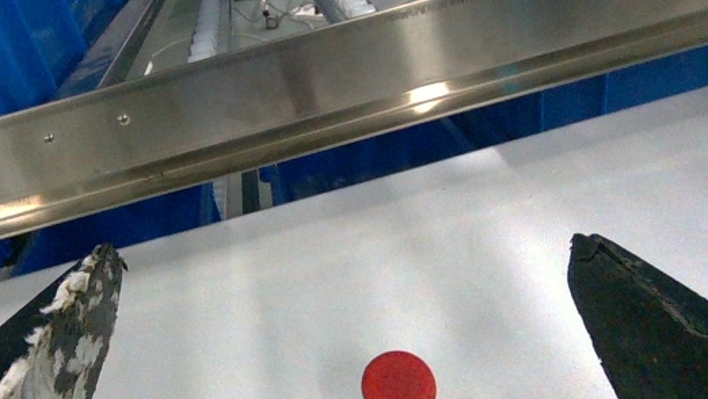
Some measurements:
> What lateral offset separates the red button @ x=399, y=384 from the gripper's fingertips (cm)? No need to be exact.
Estimate: 4 centimetres right.
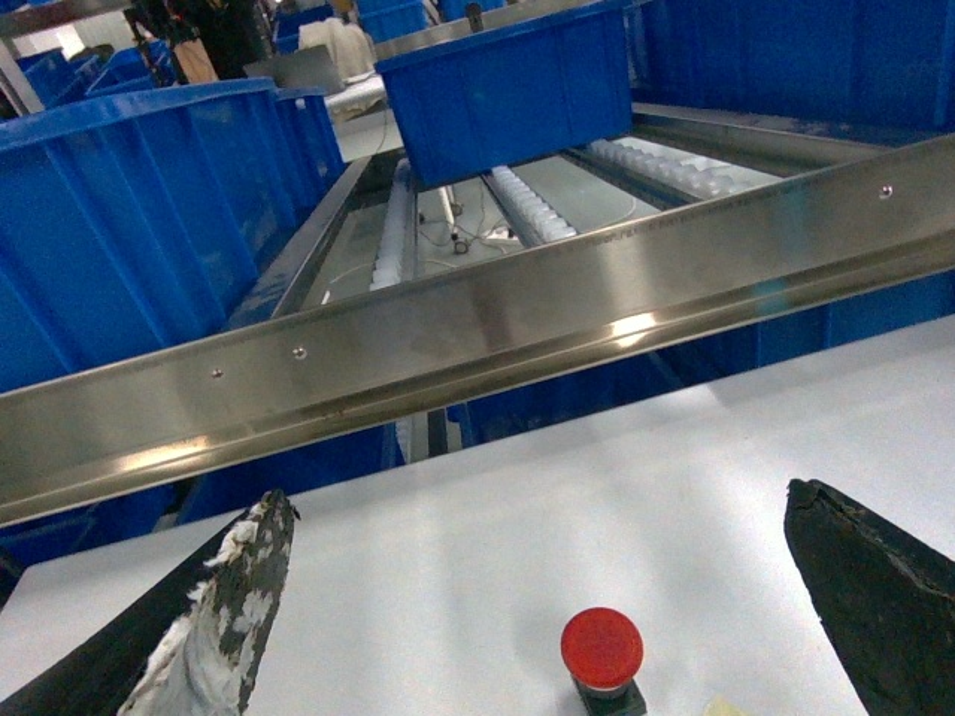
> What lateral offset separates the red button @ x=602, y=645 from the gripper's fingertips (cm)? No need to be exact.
Estimate: 4 centimetres right.
